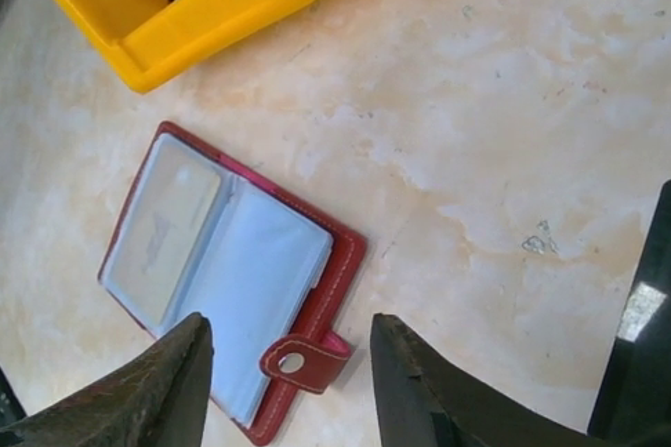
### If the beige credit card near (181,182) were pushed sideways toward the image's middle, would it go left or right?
right

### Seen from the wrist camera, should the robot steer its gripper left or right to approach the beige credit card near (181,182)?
left

